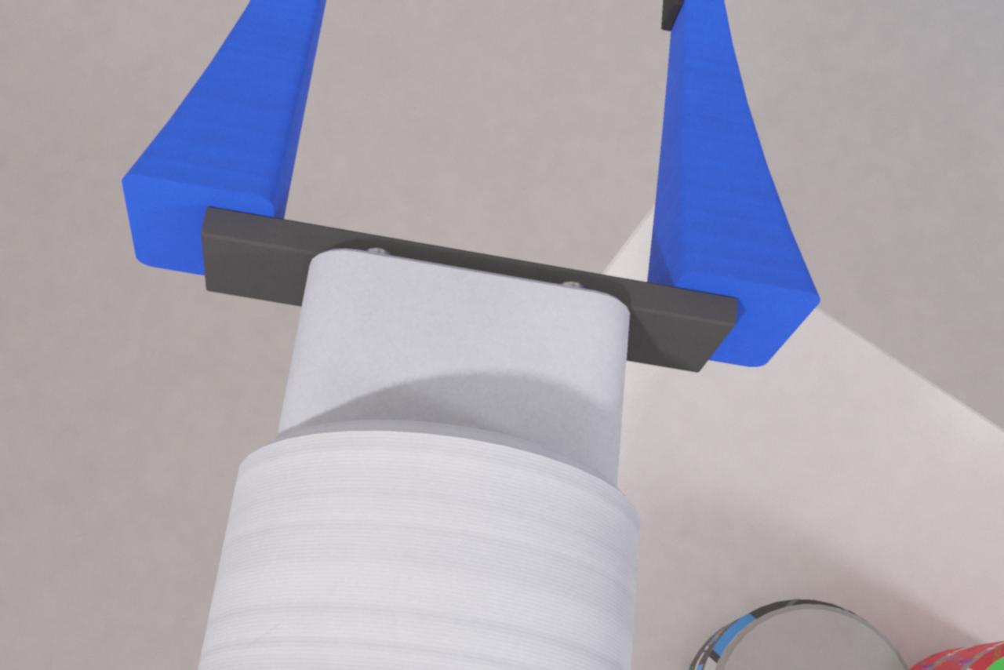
### How much greater is the camera distance to point 19,542 than to point 726,198?
125.0 cm

### Estimate the true distance between point 656,358 and point 19,542.
138.7 cm

### Compute the depth of point 71,225 in camera coordinates.
159.5 cm

### distance from camera to point 656,358?
25.0 cm

### how far between point 726,198 and point 678,87
3.1 cm

### Now find how far point 70,185 is from point 611,282.
148.9 cm

